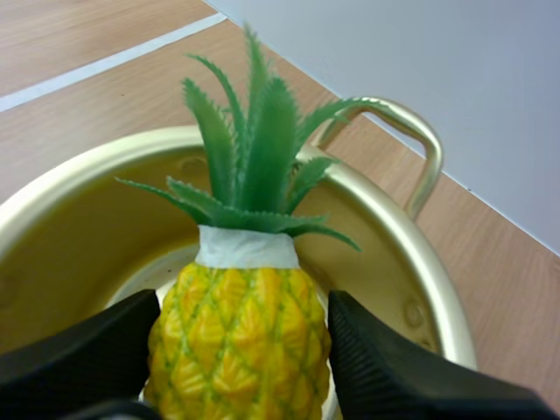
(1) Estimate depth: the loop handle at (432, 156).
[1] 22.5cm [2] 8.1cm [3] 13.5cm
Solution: 3
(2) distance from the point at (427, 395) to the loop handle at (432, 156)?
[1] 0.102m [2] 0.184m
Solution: 1
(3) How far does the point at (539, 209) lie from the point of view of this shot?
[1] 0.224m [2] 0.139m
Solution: 1
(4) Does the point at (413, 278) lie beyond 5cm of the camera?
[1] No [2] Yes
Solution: 2
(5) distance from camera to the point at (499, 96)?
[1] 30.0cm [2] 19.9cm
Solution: 2
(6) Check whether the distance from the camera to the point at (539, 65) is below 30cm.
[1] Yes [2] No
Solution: 1
